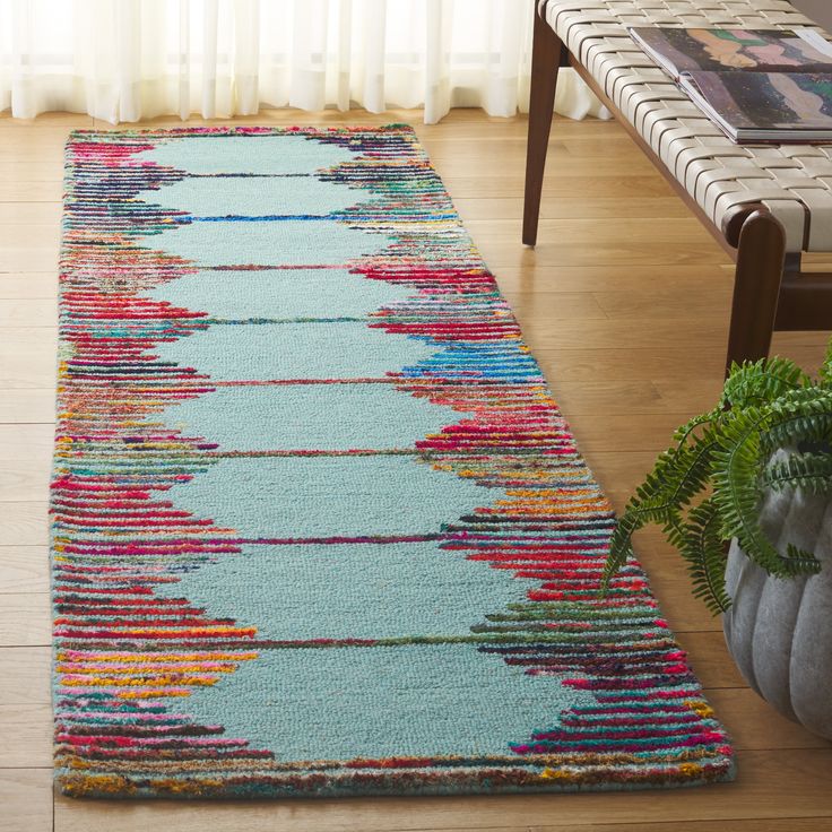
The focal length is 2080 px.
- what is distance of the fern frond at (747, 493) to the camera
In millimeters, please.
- 2268 millimeters
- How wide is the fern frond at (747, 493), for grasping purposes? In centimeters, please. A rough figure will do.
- 5 centimeters
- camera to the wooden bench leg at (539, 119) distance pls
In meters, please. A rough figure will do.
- 3.45 meters
